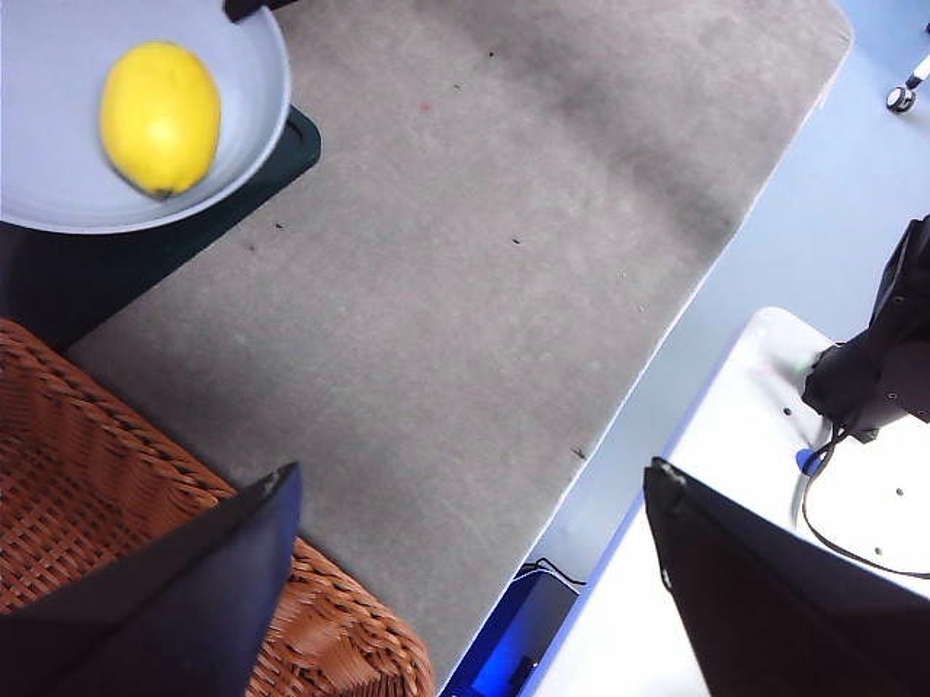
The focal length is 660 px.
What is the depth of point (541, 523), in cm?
39.9
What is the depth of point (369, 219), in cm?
46.5
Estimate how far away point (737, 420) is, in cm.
45.6
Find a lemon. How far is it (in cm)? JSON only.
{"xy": [160, 96], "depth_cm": 37.9}
